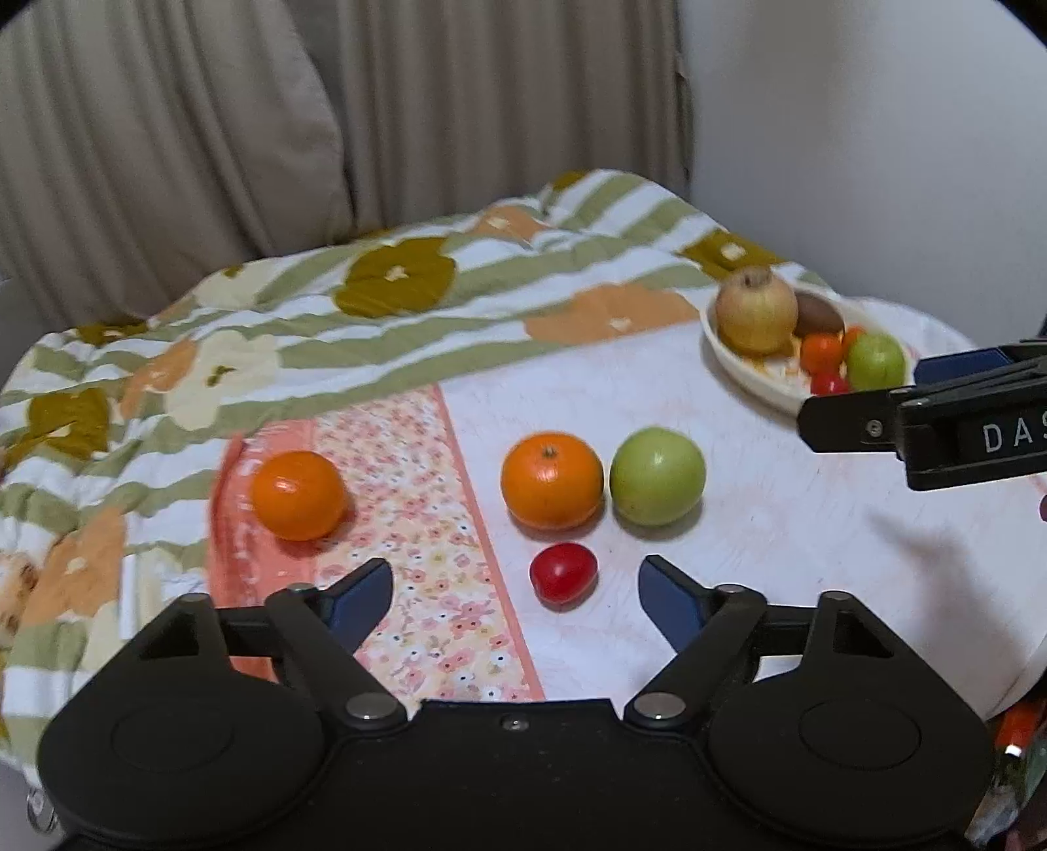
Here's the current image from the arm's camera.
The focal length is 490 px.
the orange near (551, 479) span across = 58 mm.
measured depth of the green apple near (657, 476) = 248 mm.
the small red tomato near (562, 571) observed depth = 241 mm.
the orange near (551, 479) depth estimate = 263 mm.
